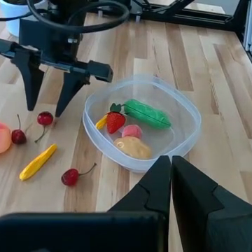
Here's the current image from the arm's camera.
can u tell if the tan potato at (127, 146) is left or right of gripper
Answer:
left
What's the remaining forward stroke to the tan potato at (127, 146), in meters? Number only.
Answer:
0.222
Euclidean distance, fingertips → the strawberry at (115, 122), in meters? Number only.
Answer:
0.284
